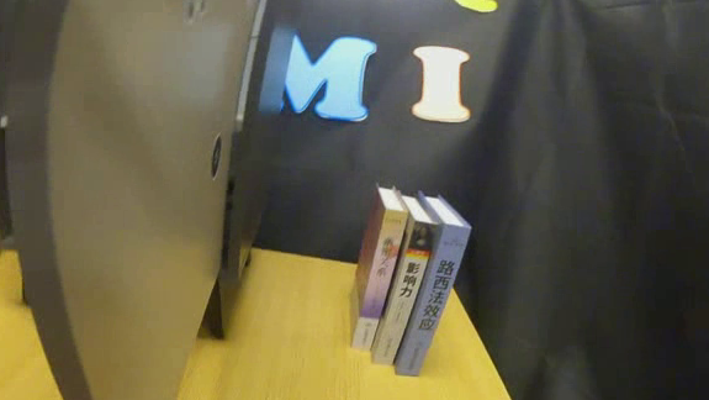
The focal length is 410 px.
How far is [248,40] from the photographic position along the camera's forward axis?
14.10 inches

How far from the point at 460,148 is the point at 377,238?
68.1cm

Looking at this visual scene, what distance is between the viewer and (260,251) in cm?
74.7

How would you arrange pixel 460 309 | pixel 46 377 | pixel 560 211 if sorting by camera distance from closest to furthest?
pixel 46 377
pixel 460 309
pixel 560 211

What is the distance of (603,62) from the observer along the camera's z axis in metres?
0.84

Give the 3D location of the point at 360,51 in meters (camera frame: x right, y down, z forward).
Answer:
(0.025, -0.478, 1.032)

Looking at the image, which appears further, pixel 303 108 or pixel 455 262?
pixel 303 108

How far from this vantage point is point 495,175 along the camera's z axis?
40.62 inches

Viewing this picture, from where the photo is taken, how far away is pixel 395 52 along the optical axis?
41.31 inches

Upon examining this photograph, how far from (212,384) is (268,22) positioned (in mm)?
459

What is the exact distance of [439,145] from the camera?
3.451 feet

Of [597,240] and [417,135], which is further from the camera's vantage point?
[417,135]

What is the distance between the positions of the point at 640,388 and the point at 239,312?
792 millimetres

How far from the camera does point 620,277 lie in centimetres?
69.2

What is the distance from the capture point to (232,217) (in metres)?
0.43

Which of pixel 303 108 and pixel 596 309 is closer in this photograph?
pixel 596 309

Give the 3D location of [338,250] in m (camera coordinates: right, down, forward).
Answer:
(-0.041, 0.144, 0.999)

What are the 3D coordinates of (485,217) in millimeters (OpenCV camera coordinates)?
(350, 42, 1018)

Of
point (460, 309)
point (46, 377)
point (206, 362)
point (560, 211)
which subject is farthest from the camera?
point (560, 211)

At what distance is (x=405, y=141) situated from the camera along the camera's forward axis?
1.04 metres

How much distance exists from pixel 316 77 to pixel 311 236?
48.3 centimetres

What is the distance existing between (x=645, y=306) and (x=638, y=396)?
8.24 inches

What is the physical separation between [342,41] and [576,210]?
0.77m
